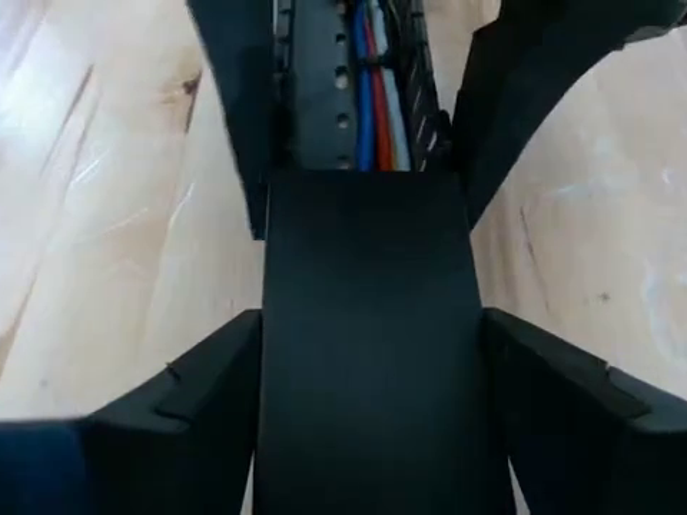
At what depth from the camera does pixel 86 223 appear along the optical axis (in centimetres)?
16.8

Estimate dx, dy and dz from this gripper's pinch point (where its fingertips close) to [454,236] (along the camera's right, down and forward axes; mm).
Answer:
(18, -24, 0)

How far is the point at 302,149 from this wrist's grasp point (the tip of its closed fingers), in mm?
54

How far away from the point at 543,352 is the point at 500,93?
69 mm

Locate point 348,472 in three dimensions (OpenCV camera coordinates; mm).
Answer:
(1, 39, 83)

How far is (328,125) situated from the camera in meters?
0.131

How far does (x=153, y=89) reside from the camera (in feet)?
0.659

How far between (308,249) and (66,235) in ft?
0.363

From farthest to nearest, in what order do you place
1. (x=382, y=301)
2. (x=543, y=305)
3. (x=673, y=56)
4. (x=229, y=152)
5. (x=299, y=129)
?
(x=673, y=56), (x=229, y=152), (x=543, y=305), (x=299, y=129), (x=382, y=301)

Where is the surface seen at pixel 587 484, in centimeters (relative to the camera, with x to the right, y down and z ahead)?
(3.6, 3.3, 6.9)

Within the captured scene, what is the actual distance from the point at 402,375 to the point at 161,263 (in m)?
0.103

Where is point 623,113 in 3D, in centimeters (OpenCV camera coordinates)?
(11.6, -6.0, 19.4)

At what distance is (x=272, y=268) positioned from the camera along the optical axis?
102mm

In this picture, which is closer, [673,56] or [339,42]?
[339,42]

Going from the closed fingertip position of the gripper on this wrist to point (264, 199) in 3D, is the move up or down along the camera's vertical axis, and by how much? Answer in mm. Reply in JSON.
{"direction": "up", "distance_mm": 34}

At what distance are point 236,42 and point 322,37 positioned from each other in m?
0.043

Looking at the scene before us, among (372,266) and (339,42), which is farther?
(339,42)

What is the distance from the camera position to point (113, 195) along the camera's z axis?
17.4cm

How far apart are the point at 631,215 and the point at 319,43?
0.413ft

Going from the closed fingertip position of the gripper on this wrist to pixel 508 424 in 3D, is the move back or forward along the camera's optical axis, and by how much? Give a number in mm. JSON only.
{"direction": "back", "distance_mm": 19}

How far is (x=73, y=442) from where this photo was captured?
1.39 inches

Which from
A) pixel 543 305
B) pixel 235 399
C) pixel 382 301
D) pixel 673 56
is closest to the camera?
pixel 235 399

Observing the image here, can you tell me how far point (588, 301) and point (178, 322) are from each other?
0.135 meters

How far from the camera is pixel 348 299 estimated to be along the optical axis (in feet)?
0.325

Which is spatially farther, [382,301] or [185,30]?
[185,30]

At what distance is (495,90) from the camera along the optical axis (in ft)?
0.396

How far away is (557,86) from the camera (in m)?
0.118
